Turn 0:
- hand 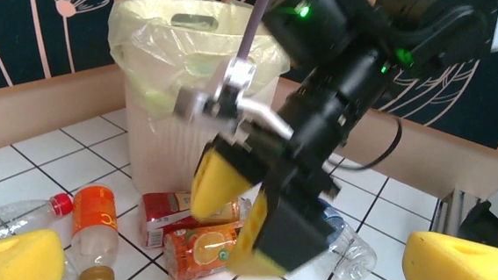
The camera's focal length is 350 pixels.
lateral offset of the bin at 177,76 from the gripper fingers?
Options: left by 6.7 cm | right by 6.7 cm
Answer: left by 6.7 cm
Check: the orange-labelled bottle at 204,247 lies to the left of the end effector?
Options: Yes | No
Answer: Yes
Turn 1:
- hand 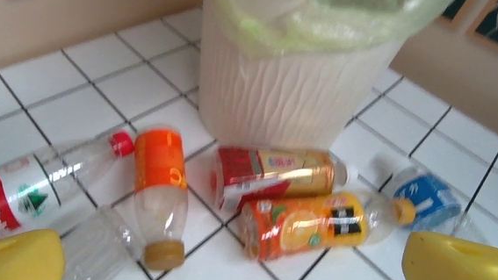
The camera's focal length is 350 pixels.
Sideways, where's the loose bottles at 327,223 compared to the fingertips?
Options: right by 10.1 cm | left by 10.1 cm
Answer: right by 10.1 cm
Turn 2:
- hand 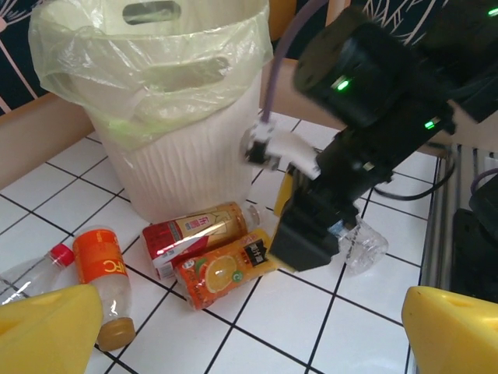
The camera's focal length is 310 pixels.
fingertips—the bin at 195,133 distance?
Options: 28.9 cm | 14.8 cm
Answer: 28.9 cm
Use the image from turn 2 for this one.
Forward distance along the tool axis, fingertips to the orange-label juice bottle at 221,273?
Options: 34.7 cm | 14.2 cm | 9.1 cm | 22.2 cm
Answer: 22.2 cm
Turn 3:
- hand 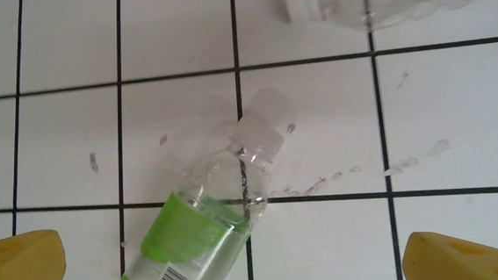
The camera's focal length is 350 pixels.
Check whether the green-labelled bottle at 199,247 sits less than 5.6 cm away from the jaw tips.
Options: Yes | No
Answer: No
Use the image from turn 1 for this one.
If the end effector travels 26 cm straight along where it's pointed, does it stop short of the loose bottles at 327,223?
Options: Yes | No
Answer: No
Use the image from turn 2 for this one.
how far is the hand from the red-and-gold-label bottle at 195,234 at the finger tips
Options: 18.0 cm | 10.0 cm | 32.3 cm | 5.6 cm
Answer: 32.3 cm
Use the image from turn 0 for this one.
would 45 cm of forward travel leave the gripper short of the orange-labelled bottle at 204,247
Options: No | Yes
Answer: No
